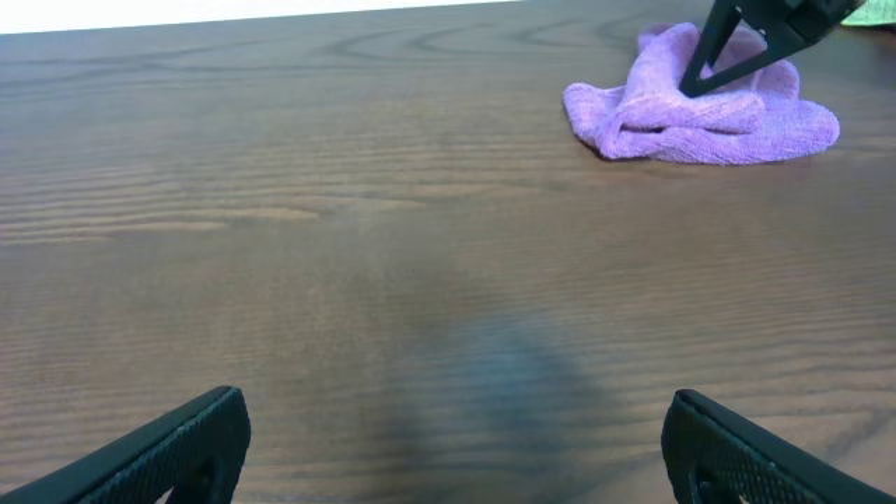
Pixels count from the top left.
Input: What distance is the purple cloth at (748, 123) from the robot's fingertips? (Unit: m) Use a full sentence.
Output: The Euclidean distance from the gripper fingertips to the purple cloth is 0.352 metres.
